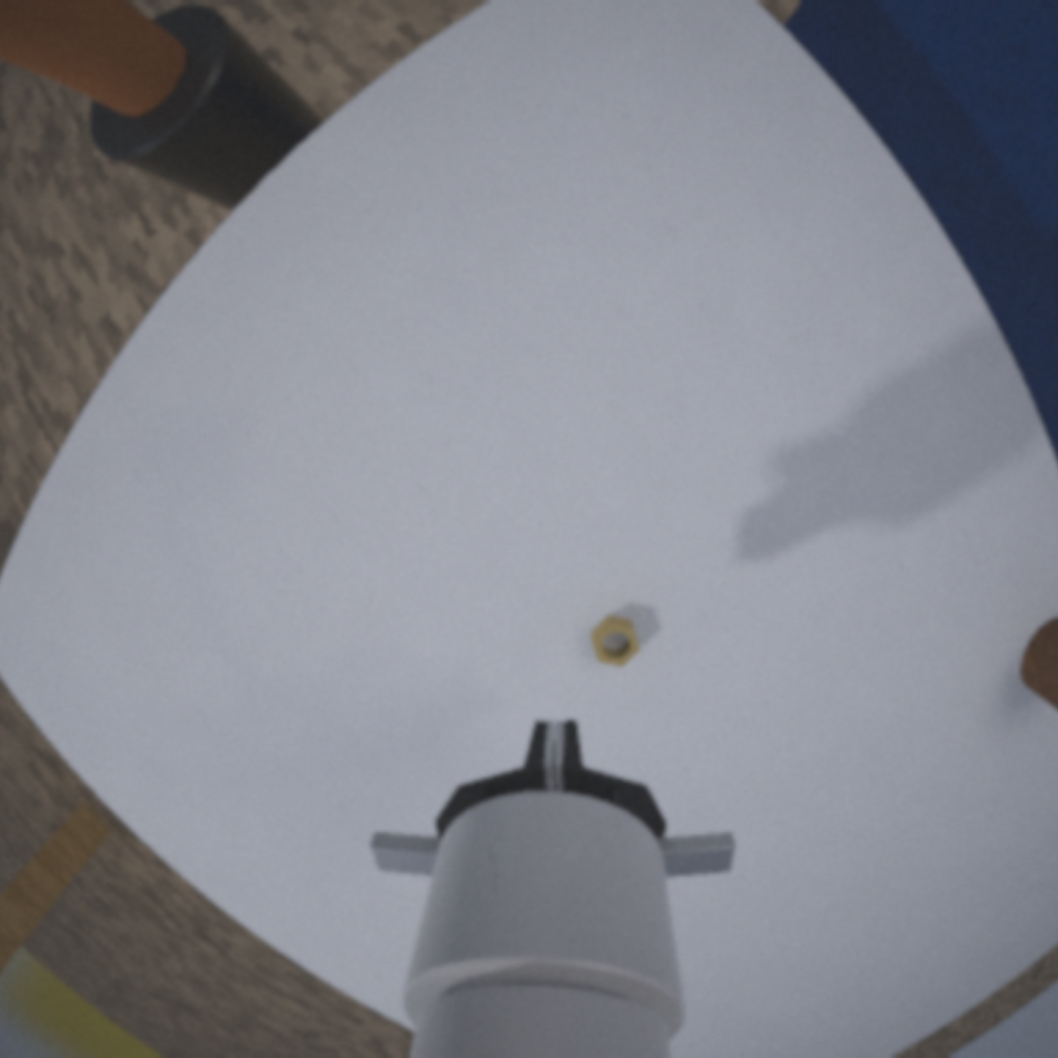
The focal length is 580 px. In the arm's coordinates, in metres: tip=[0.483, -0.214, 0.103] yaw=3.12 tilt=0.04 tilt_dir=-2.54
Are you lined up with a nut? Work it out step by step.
Nut: at (615, 654)
Going straight down, the gripper lands at: (557, 641)
Offset right in the image ≈ 0.026 m
Offset up in the image ≈ -0.004 m
Image right, in the arm's axes = (cos(yaw), sin(yaw)) = (cos(3.12), sin(3.12)) = (-1.000, 0.022)
Image up, in the arm's axes = (-sin(yaw), cos(yaw)) = (-0.022, -1.000)
Move = offset right × image right + offset up × image up = 0.026 × (-1.000, 0.022) + (-0.004) × (-0.022, -1.000) = (-0.026, 0.005) m
New position = tip + move = (0.483, -0.214) + (-0.026, 0.005) = (0.457, -0.209) m
Distance to move = √((-0.026)² + 0.005²) = 0.026 m
Lined up (within 0.02 m)? 0.026 ≥ 0.02, so no
